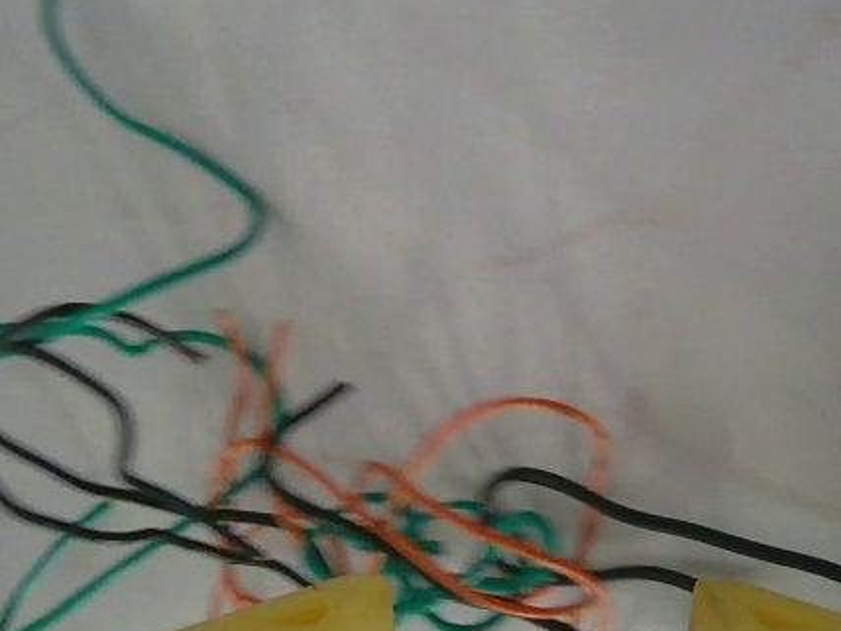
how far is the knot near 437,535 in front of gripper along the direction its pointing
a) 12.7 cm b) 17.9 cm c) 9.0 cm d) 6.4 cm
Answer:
d
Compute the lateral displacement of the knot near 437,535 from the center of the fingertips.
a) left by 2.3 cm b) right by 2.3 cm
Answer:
a
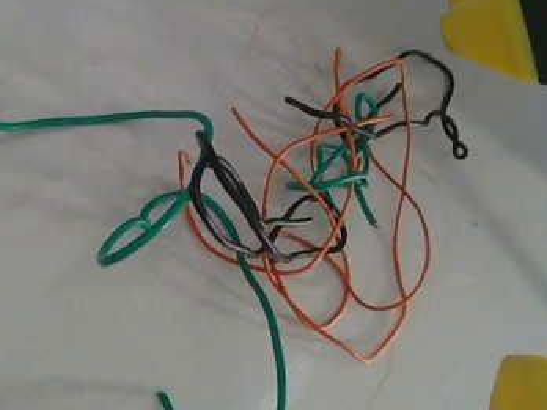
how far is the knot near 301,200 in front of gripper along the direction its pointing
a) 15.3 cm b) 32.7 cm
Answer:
a
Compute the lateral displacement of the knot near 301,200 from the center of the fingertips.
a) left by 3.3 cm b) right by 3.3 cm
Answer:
b
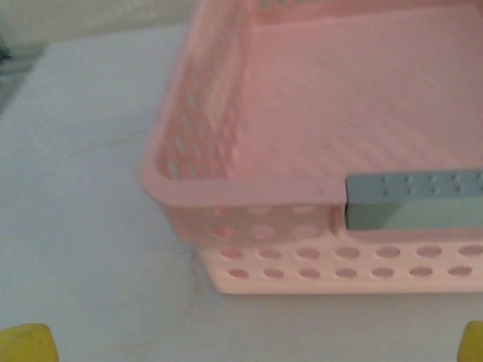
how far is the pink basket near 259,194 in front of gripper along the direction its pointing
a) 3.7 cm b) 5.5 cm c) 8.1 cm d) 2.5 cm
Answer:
a
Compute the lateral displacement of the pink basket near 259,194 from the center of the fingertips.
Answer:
Right by 0.1 cm
